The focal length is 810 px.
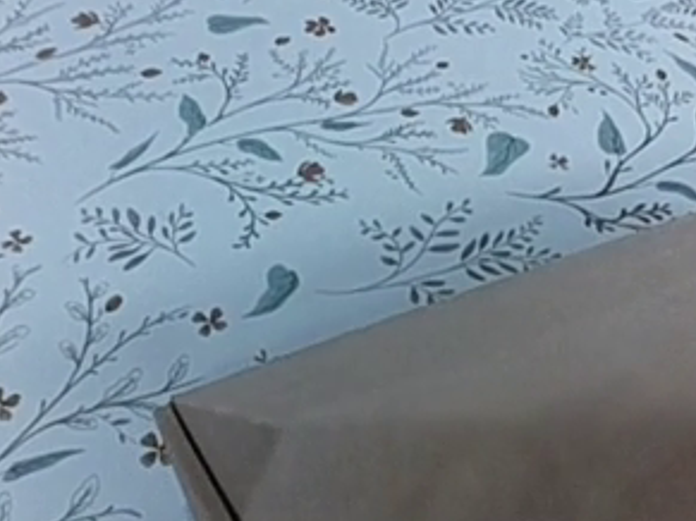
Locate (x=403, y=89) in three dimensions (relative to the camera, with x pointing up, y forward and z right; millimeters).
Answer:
(84, 395, 26)

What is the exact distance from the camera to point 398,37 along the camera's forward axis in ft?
1.389

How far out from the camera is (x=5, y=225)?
0.325 meters

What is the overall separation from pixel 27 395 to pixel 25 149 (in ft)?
0.422

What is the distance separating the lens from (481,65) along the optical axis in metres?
0.413

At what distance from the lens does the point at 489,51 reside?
422 millimetres

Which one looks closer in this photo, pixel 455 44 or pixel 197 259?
pixel 197 259

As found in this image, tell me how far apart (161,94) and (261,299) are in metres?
0.132

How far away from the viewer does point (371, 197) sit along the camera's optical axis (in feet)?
1.140

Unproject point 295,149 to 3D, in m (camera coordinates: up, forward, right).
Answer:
(0.050, 0.362, -0.024)

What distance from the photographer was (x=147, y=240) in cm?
32.4

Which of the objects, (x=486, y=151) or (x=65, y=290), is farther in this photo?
(x=486, y=151)

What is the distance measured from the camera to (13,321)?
0.295 meters

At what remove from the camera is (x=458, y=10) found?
445mm

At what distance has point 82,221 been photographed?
329mm

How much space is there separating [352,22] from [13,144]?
0.613 feet

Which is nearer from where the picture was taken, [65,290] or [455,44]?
[65,290]

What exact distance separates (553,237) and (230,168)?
142 mm

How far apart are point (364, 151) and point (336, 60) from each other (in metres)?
0.068

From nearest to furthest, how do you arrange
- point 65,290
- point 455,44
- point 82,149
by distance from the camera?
1. point 65,290
2. point 82,149
3. point 455,44

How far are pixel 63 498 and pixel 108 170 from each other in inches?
5.92

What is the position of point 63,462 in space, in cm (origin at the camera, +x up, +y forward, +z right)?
(-6.7, 26.1, -9.8)

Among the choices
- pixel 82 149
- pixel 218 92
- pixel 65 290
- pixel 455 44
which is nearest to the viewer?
pixel 65 290
